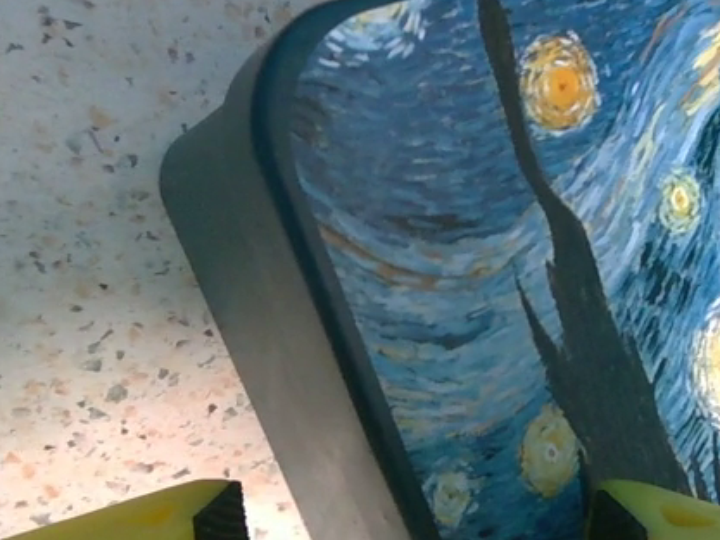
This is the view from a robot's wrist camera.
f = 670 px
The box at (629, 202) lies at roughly 3 in from the camera.
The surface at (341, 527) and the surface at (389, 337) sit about 2 in from each other.
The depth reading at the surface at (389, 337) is 3 in.
